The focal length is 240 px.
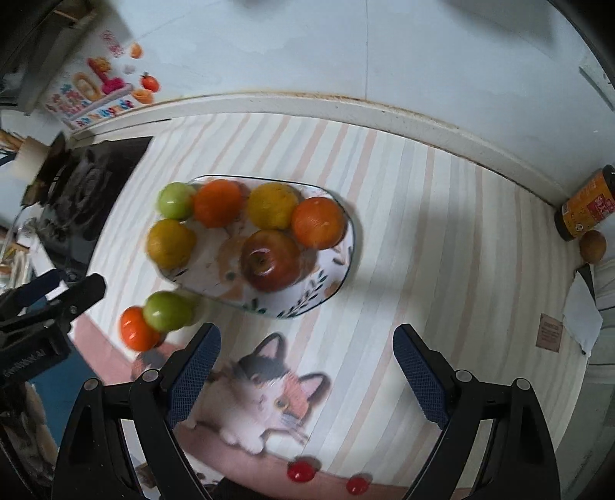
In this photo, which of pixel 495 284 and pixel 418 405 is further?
pixel 495 284

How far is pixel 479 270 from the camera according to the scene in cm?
24.5

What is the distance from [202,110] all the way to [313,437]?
58.2cm

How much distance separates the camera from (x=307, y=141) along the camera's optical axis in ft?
1.085

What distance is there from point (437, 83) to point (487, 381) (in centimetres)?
38.4

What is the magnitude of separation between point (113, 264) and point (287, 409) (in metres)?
0.376

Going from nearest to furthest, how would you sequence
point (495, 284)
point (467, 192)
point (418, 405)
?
point (418, 405), point (495, 284), point (467, 192)

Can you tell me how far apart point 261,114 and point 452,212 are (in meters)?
0.355

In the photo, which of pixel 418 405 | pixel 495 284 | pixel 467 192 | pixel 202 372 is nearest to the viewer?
pixel 202 372

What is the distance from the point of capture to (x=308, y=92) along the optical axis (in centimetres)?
30.5

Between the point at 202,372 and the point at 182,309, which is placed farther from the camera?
the point at 182,309

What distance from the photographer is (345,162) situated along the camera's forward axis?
1.019 feet

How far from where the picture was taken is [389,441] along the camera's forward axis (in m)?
0.206

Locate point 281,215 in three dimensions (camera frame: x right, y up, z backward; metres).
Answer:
(-0.025, 0.048, -0.244)

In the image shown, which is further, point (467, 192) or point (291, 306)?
point (467, 192)

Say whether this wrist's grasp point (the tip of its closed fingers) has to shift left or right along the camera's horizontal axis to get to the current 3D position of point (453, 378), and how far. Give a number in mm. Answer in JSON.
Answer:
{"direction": "right", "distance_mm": 53}

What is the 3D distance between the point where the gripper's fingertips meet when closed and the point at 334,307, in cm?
13.6

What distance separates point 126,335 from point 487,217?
51.6 cm

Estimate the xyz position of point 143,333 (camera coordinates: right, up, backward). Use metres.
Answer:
(-0.208, -0.092, -0.242)

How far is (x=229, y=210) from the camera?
0.267 metres

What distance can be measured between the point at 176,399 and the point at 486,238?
35.5 centimetres

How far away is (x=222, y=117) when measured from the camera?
381mm

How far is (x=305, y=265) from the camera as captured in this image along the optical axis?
270mm

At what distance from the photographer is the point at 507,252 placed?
243 millimetres

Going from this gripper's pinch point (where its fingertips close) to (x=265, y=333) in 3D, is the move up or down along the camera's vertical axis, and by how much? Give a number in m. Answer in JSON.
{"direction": "down", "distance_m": 0.046}

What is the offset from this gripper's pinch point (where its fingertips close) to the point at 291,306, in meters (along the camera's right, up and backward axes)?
(-0.016, -0.011, -0.117)

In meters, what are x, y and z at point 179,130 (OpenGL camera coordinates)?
(-0.265, 0.274, -0.393)
